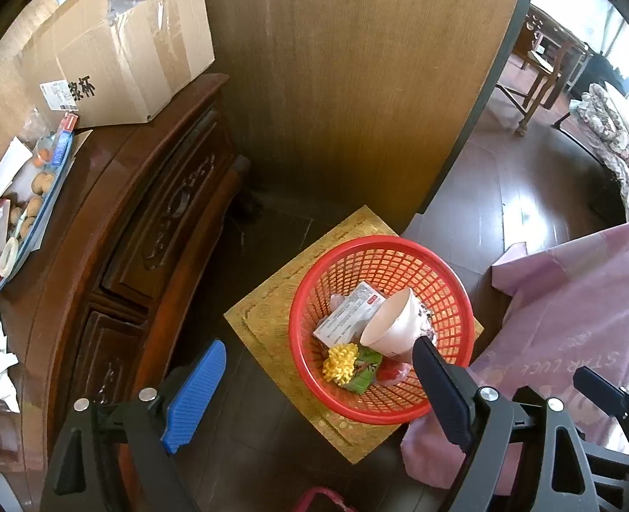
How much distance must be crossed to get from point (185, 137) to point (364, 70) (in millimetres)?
289

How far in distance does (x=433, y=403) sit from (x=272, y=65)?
489mm

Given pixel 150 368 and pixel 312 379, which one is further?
pixel 150 368

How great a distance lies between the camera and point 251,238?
0.69m

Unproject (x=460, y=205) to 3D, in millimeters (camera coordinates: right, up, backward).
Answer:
(476, 171, -752)

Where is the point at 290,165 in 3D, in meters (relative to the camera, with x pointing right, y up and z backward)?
(-0.059, 0.217, -0.606)

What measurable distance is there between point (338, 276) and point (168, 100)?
1.188ft

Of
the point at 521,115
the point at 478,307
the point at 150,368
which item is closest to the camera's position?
the point at 150,368

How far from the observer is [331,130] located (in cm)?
46.8

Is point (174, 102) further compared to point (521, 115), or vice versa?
point (521, 115)

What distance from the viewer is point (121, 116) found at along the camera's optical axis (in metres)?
0.27

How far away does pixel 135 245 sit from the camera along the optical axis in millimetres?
287

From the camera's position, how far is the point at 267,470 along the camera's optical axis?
0.47 m

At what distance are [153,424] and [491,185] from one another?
1.07 metres

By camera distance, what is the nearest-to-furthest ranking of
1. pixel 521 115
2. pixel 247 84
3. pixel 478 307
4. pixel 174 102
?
pixel 174 102 → pixel 247 84 → pixel 478 307 → pixel 521 115

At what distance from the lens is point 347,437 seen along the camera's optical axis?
361 mm

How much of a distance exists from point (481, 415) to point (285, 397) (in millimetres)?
570

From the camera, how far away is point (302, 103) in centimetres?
42.7

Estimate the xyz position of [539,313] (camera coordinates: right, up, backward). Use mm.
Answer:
(486, -116, -400)

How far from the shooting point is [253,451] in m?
0.49

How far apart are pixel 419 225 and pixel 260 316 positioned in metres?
0.53

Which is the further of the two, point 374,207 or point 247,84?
point 374,207

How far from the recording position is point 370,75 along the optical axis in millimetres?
334
